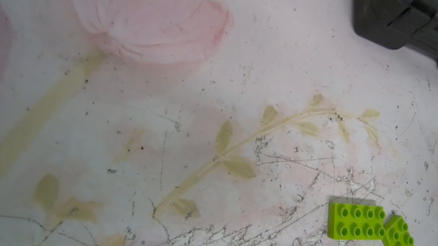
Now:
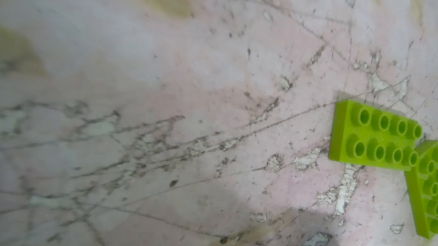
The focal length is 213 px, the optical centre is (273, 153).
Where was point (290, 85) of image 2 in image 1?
[302, 198]
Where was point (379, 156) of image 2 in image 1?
[357, 234]
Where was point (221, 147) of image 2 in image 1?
[268, 238]
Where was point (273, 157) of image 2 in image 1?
[295, 239]
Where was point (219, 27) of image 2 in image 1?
[266, 178]
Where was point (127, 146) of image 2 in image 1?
[228, 243]
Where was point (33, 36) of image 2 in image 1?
[196, 201]
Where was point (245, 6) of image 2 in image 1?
[277, 164]
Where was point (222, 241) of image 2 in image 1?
out of view
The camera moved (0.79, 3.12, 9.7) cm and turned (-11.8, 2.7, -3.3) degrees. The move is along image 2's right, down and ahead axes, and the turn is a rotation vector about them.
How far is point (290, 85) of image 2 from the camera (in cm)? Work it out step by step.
Match in image 1: (302, 198)
Lens distortion: small, but non-square pixels can throw off triangulation
Estimated depth ≈ 10.7 cm
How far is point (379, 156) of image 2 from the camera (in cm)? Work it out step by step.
Match in image 1: (357, 234)
Lens distortion: small, but non-square pixels can throw off triangulation
Estimated depth ≈ 12.2 cm
